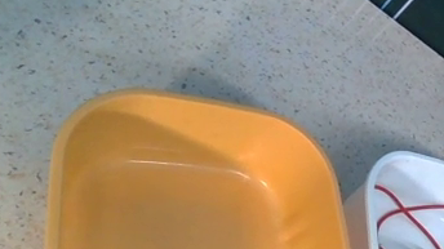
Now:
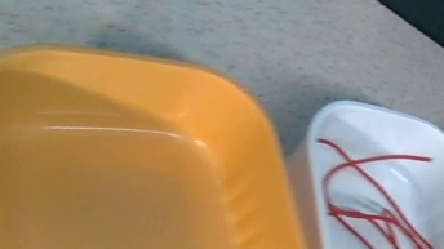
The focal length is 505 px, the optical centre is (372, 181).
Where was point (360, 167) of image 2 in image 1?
[412, 214]
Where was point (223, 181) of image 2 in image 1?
[282, 220]
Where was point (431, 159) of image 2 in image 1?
out of view
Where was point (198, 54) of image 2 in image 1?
[267, 98]
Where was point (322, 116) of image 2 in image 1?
[380, 165]
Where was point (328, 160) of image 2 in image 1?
[382, 206]
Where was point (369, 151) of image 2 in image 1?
[421, 200]
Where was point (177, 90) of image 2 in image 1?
[249, 134]
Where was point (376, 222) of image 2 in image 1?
out of view
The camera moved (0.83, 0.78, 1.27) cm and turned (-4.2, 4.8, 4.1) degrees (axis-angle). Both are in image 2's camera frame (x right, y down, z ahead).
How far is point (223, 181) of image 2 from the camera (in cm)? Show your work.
Same point in image 1: (282, 220)
Lens distortion: small
Corrected for the turn = (282, 220) rotated by (4.2, -4.8, -4.1) degrees = (240, 191)
Shift in x = 240 - 223 = 17 px
Pixels from centre = 240 - 372 = -132 px
Depth = (focal length × move right - pixels from centre × move ahead) / shift = (505 × 0.83 - (-132) × 1.27) / 17 = (419.15 - (-167.64)) / 17 = 586.79 / 17 = 34.5 cm
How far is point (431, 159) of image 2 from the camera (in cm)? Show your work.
Same point in image 1: out of view, so can't triangulate
Estimated depth ≈ 44.4 cm
